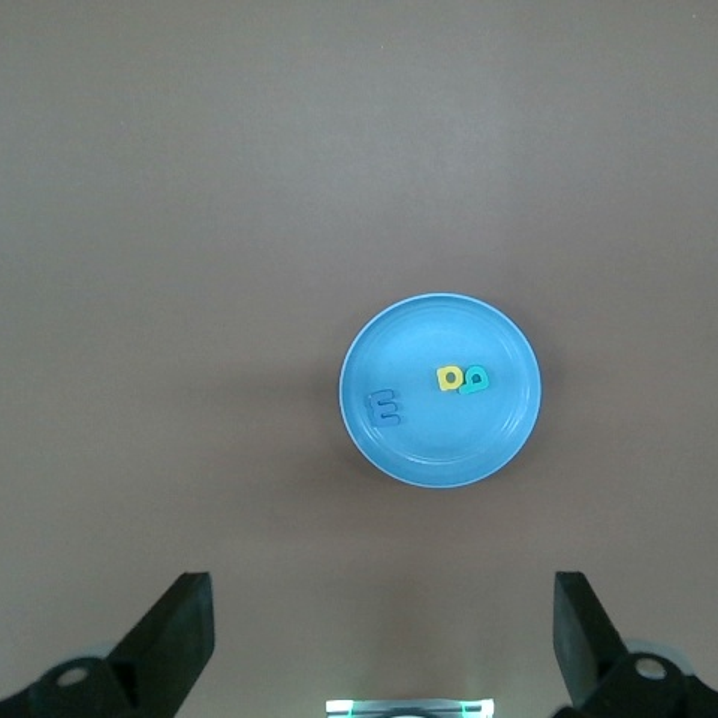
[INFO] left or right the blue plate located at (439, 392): right
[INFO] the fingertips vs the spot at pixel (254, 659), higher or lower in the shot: higher
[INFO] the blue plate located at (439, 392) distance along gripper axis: 42.8 centimeters
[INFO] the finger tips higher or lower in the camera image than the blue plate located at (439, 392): lower
